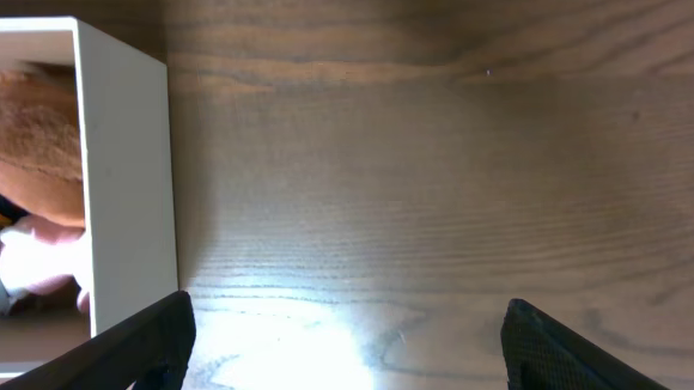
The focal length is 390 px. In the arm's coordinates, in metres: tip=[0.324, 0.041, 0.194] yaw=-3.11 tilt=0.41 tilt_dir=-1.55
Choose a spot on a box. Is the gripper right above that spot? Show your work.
Box: pixel (12, 343)
Going straight down, the gripper lands at: (346, 226)
Offset right in the image ≈ -0.205 m
Offset up in the image ≈ -0.068 m
Image right, in the arm's axes = (cos(yaw), sin(yaw)) = (cos(-3.11), sin(-3.11)) = (-1.000, -0.032)
Image up, in the arm's axes = (-sin(yaw), cos(yaw)) = (0.032, -1.000)
Move = offset right × image right + offset up × image up = -0.205 × (-1.000, -0.032) + (-0.068) × (0.032, -1.000) = (0.203, 0.075) m
Target = tip + move = (0.324, 0.041) + (0.203, 0.075) = (0.527, 0.116) m
Distance to move = √(0.203² + 0.075²) = 0.216 m
Lined up (within 0.02 m)? 0.216 ≥ 0.02, so no
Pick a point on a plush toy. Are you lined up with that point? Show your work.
Plush toy: pixel (23, 139)
Going straight down, the gripper lands at: (346, 226)
Offset right in the image ≈ -0.174 m
Offset up in the image ≈ 0.057 m
Image right, in the arm's axes = (cos(yaw), sin(yaw)) = (cos(-3.11), sin(-3.11)) = (-1.000, -0.032)
Image up, in the arm's axes = (-sin(yaw), cos(yaw)) = (0.032, -1.000)
Move = offset right × image right + offset up × image up = -0.174 × (-1.000, -0.032) + 0.057 × (0.032, -1.000) = (0.176, -0.051) m
Target = tip + move = (0.324, 0.041) + (0.176, -0.051) = (0.500, -0.010) m
Distance to move = √(0.176² + (-0.051)²) = 0.183 m
Lined up (within 0.02 m)? 0.183 ≥ 0.02, so no
